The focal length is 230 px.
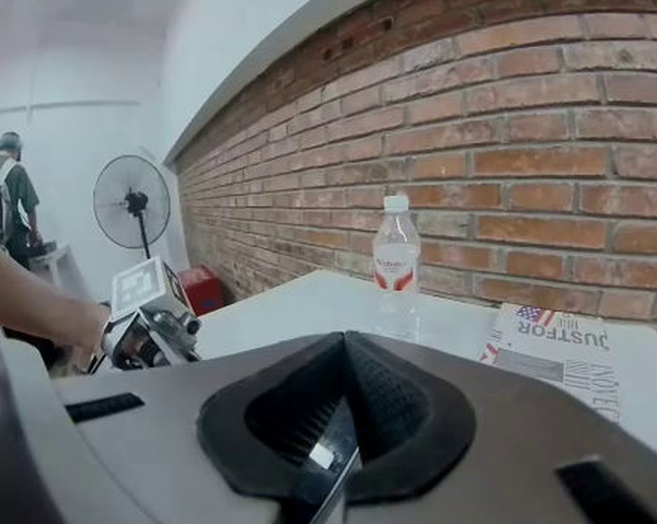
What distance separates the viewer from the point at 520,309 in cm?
30.9

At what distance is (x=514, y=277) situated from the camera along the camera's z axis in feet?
1.137

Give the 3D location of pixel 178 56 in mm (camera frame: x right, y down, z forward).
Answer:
(-1167, -1460, 1104)

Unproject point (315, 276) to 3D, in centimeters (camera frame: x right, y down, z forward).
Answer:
(-3.7, 4.2, 66.9)

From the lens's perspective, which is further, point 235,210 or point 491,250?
point 235,210

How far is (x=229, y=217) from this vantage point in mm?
1193

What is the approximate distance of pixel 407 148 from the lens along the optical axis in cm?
41.7

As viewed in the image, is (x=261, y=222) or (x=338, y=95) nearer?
(x=338, y=95)

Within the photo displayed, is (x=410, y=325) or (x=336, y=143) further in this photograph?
(x=336, y=143)

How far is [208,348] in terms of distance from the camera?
38.0cm

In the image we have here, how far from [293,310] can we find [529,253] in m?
0.471

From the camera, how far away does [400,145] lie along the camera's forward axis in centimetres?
42.6

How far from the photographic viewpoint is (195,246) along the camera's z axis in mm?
2019

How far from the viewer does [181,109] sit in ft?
3.668

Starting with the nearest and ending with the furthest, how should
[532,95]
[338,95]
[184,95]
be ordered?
1. [532,95]
2. [338,95]
3. [184,95]

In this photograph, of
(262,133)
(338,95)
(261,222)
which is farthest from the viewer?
(261,222)

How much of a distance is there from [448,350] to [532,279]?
0.206 m

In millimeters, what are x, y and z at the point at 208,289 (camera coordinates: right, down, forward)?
(-722, 184, 1321)

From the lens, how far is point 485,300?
39.7 centimetres

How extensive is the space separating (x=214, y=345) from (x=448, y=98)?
629 millimetres

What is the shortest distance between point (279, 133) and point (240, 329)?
636 millimetres

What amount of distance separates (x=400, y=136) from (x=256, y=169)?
646 millimetres

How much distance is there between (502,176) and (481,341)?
27.8 centimetres
